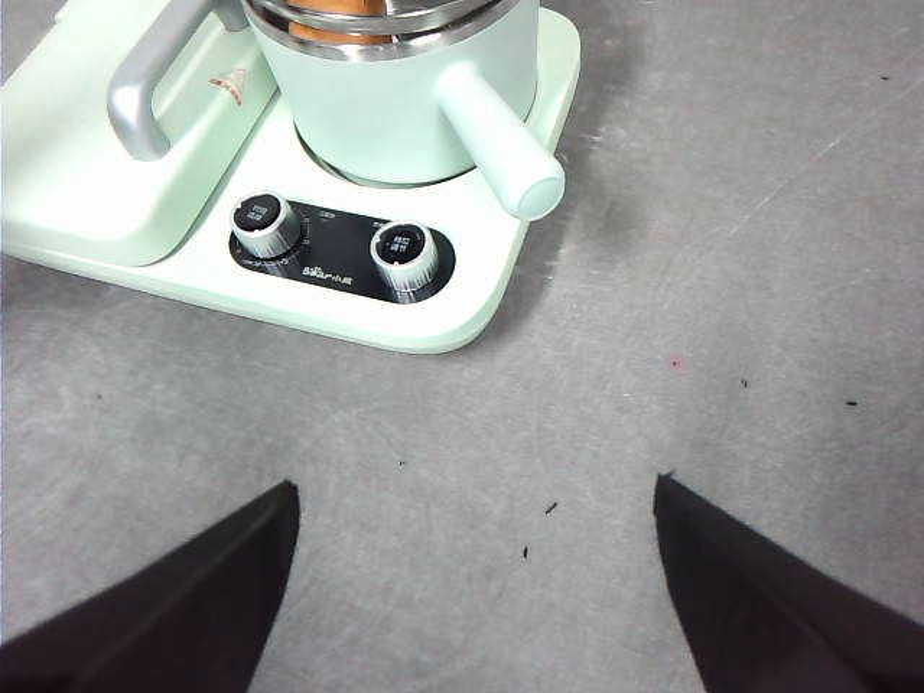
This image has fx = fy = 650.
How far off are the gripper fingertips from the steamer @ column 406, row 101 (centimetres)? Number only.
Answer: 24.6
